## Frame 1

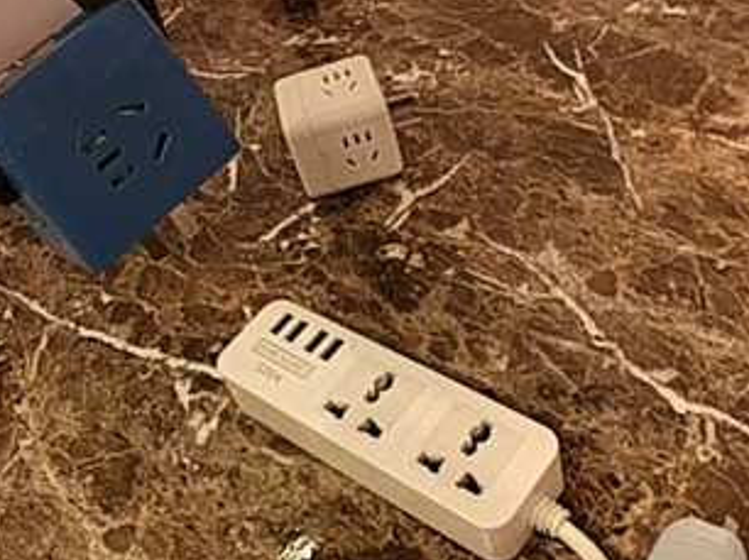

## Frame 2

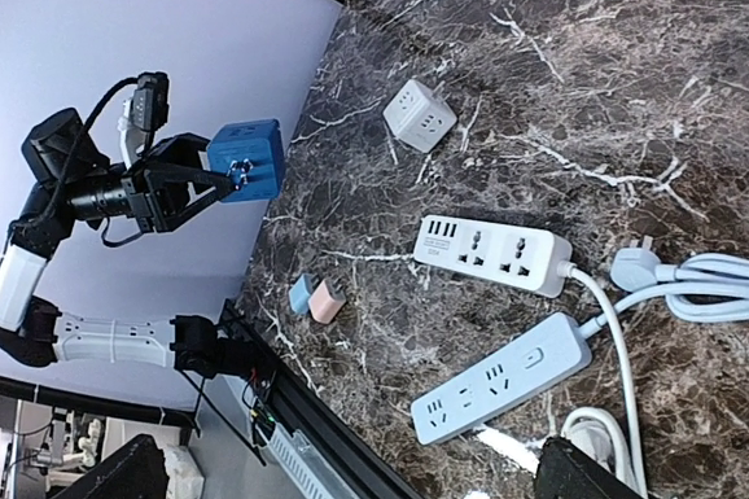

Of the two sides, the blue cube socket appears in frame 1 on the left.
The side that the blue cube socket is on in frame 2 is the left.
